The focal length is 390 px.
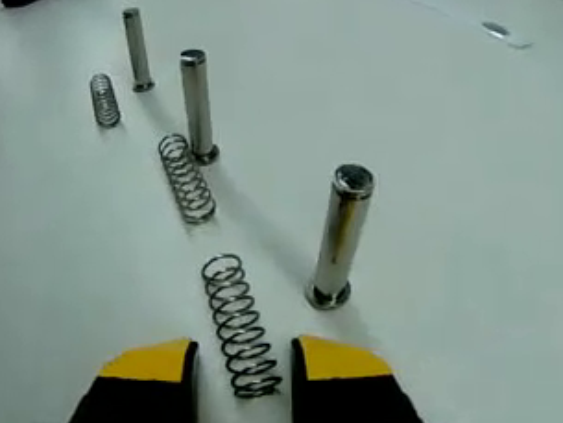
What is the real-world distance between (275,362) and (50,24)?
0.461 m

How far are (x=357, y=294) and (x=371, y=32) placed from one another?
0.282 metres

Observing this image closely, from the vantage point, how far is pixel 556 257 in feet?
0.505

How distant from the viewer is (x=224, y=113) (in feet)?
0.744

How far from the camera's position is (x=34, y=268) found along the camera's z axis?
5.59 inches

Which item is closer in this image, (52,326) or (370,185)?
(370,185)

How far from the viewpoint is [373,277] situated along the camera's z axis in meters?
0.149

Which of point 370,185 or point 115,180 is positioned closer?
point 370,185

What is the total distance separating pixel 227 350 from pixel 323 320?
0.115ft

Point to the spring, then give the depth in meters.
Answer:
[240,320], 0.135 meters

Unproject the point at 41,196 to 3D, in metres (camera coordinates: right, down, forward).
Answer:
(-0.121, -0.004, 0.172)

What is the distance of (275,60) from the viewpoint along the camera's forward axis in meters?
0.283

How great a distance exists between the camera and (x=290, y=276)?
14.9cm

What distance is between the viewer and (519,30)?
395mm

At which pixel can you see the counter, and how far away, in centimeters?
(536, 255), 15.5 centimeters

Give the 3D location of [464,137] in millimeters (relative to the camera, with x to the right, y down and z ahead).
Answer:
(113, -42, 218)

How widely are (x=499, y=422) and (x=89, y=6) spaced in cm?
56.4

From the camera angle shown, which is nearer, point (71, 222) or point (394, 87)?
point (71, 222)

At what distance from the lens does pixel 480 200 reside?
0.180 meters
